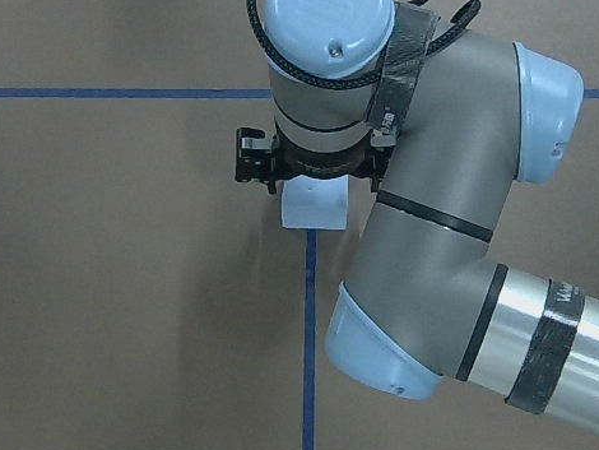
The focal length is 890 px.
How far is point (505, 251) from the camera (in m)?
0.845
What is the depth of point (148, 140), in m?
0.880
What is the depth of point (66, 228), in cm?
85.0
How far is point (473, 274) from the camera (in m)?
0.519
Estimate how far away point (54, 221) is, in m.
0.851
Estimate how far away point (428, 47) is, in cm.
51.6
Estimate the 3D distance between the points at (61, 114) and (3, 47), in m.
0.099
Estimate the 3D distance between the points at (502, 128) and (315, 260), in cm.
35.4
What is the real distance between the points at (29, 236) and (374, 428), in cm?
36.9
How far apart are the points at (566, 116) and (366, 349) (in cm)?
17.7
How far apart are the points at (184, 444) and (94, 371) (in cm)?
10.4
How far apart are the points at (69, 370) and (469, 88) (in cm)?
47.4
